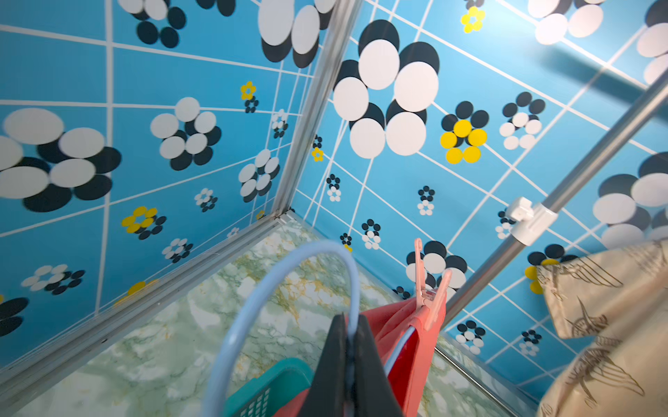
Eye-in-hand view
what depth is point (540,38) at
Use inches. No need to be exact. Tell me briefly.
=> Close to 16 inches.
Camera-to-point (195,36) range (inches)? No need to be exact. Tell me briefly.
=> About 11 inches from the camera.
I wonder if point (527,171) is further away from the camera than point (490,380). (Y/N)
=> N.
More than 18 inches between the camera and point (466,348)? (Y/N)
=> Y.
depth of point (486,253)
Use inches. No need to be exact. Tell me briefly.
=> Estimated at 21 inches.
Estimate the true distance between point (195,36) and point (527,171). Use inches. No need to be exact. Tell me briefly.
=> It comes to 23 inches.
